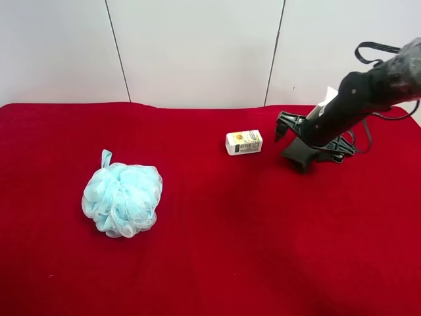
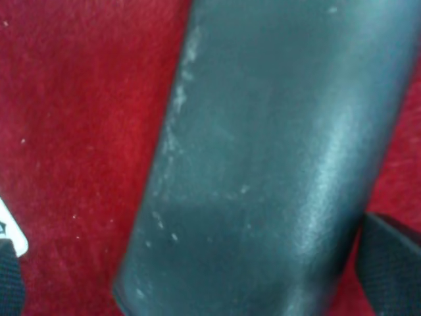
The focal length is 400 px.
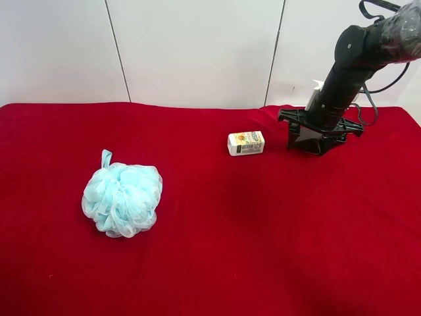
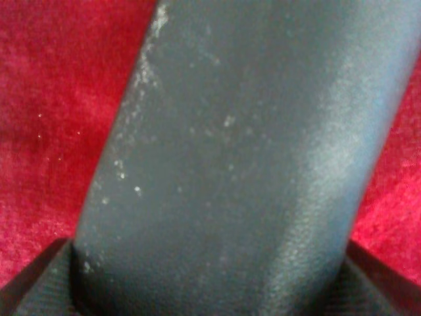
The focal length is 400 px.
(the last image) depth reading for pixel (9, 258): 189mm
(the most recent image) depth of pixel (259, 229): 82mm
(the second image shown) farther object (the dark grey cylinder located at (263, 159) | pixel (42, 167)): pixel (42, 167)
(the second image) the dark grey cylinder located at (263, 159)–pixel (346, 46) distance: 38mm
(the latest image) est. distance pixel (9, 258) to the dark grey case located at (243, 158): 154mm
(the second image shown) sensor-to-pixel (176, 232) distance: 134mm
